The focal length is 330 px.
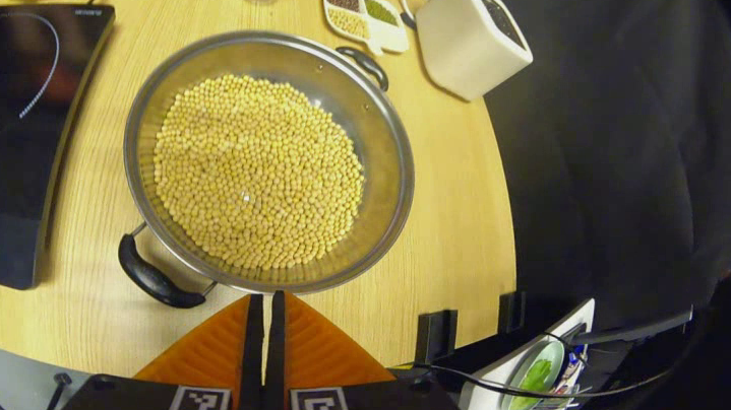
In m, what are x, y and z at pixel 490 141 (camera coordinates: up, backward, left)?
(0.103, -0.484, -0.204)

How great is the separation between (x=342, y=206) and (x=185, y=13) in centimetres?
31.4

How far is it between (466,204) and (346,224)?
0.198m

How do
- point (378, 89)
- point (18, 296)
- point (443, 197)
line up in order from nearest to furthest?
point (18, 296) < point (378, 89) < point (443, 197)

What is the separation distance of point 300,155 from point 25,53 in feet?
0.969

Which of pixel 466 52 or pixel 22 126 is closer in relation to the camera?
pixel 22 126

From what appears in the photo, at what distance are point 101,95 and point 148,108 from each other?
95 millimetres

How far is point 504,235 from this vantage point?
17.55 inches

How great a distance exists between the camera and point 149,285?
17.9cm

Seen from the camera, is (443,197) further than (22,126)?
Yes

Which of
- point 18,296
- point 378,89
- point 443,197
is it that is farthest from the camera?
point 443,197

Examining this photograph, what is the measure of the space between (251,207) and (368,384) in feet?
0.663

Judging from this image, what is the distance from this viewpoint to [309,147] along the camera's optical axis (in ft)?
0.957

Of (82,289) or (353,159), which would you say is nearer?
(82,289)

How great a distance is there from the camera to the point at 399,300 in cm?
32.2

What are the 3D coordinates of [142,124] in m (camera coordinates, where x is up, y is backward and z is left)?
(0.061, -0.177, 0.150)

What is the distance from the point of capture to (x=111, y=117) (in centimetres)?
21.2

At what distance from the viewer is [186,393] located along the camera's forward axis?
0.061 metres

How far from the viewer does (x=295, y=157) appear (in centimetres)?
28.3

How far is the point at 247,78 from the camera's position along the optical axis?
0.878ft

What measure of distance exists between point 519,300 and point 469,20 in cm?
42.4

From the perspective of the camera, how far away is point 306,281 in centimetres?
22.6

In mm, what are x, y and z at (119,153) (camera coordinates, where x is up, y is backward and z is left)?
(44, -211, 203)
